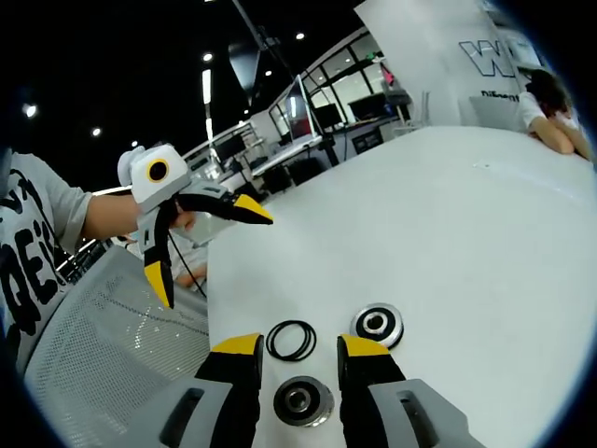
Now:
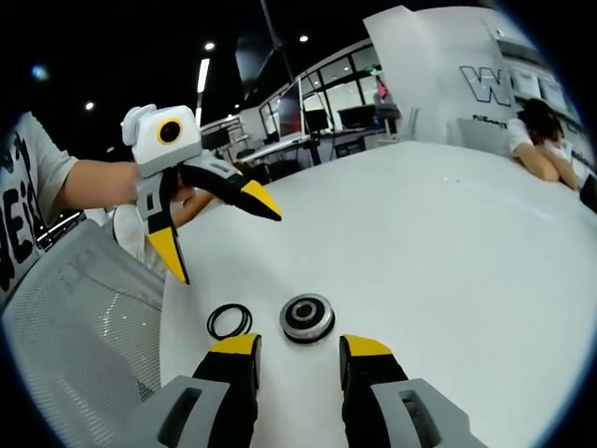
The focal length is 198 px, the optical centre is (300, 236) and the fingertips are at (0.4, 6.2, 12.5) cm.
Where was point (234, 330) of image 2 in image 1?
[299, 348]
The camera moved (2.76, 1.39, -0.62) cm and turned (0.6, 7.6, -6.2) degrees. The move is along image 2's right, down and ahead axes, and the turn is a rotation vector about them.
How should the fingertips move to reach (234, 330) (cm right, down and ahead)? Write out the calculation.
In image 1: (299, 348)
Lens distortion: too large to triangulate
Depth by eye ≈ 15.9 cm
Right of the camera ≈ -6.0 cm
Down from the camera ≈ 8.6 cm
Offset = (right, down, depth) − fingertips = (-6.0, 8.6, 15.9) − (0.4, 6.2, 12.5) = (-6.4, 2.4, 3.4) cm
If I closed now, would that point be between the fingertips? no
